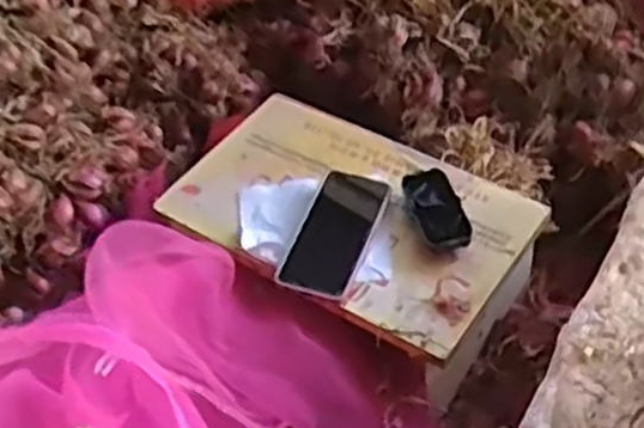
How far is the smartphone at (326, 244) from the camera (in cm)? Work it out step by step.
Edge pixels: (360, 175), (305, 294)
Actual size across the view ≈ 13.8 cm
Apparent size = √((360 - 305)² + (294 - 175)²) = 131 px
Focal length ≈ 850 px
Distance = focal length × actual size / apparent size = 850 × 13.8 / 131 = 89.5 cm
